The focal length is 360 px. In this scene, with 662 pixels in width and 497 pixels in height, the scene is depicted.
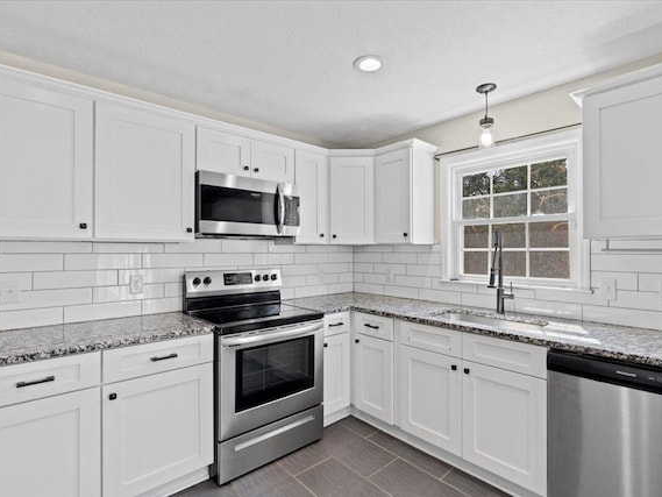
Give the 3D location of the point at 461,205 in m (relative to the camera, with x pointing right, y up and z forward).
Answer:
(1.08, 0.35, 2.97)

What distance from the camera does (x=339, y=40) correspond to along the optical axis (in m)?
1.82

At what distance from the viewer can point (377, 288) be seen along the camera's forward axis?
347cm

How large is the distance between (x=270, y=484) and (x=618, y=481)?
1.71 m

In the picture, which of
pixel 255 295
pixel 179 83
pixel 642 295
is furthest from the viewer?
pixel 255 295

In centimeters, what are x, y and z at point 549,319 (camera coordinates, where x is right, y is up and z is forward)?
(139, -45, 226)

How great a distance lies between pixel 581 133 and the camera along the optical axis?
2.21m

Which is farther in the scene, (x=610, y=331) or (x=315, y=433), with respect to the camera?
(x=315, y=433)

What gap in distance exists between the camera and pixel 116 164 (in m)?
2.12

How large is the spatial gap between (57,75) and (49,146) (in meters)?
0.57

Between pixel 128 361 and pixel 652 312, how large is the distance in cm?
277

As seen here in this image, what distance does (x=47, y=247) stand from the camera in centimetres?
213

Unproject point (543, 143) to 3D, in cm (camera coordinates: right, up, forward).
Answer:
(142, 70, 238)

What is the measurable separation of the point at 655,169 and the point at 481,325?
3.71ft

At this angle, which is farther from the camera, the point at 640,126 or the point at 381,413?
the point at 381,413

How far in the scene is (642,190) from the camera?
1.69m

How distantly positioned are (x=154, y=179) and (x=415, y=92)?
1.76 metres

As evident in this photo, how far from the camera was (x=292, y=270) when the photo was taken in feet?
10.7

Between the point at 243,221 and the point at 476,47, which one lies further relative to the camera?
the point at 243,221

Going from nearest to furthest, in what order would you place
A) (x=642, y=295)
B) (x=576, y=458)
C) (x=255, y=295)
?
(x=576, y=458), (x=642, y=295), (x=255, y=295)

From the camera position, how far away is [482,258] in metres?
2.85

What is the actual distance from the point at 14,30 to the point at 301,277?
2368 millimetres

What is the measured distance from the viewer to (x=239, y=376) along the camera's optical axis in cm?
216
